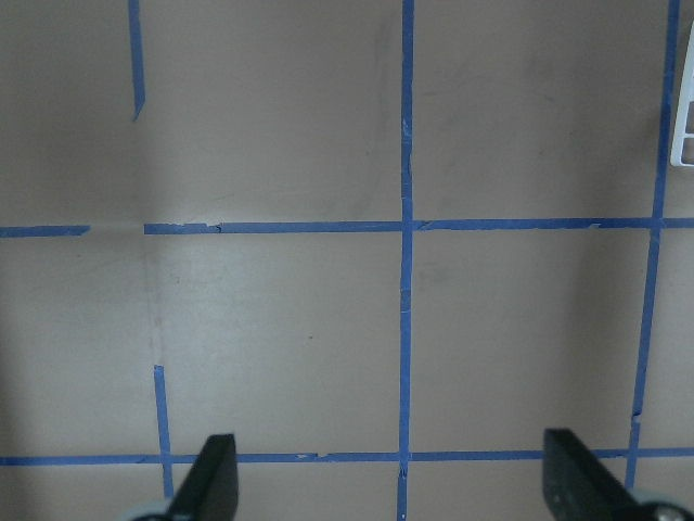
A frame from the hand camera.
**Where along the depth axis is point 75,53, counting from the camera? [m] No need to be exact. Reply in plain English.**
The range from the camera to point 75,53 is 0.45 metres.

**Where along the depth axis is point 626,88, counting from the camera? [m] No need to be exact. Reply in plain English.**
The range from the camera to point 626,88 is 0.46 metres.

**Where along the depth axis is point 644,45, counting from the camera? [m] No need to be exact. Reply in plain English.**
The range from the camera to point 644,45 is 0.45 metres.

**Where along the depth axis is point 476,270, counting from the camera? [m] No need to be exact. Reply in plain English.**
The range from the camera to point 476,270 is 0.49 metres.

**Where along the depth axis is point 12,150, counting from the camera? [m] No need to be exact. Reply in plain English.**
The range from the camera to point 12,150 is 0.47 metres.

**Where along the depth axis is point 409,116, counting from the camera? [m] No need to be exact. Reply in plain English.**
The range from the camera to point 409,116 is 0.46 metres.

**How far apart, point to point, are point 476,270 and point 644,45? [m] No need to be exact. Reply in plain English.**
In the real scene, point 476,270 and point 644,45 are separated by 0.25 metres, point to point.

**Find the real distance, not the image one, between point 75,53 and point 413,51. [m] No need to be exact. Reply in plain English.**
Taking depth into account, point 75,53 and point 413,51 are 0.30 metres apart.

